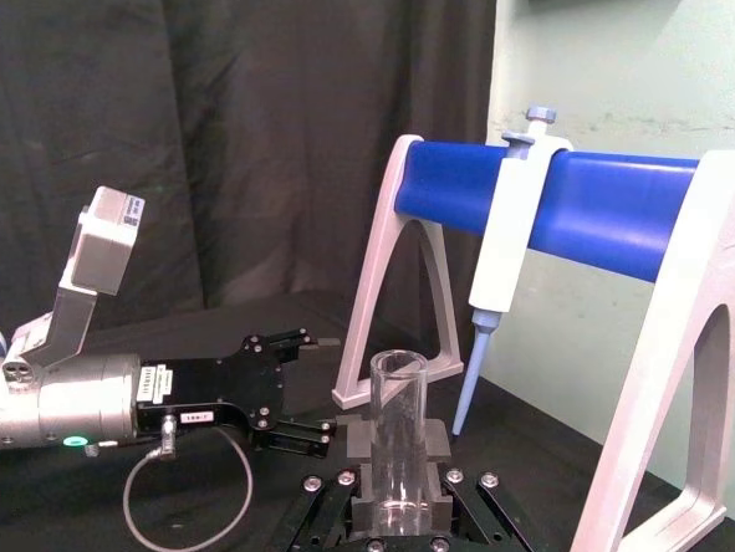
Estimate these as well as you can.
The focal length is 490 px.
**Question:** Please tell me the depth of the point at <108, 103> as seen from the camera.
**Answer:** Roughly 0.60 m

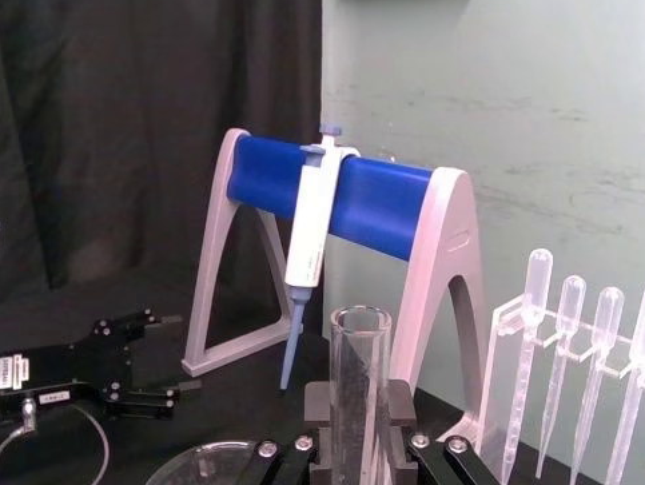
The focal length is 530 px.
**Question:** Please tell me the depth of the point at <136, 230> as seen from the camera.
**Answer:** Roughly 0.88 m

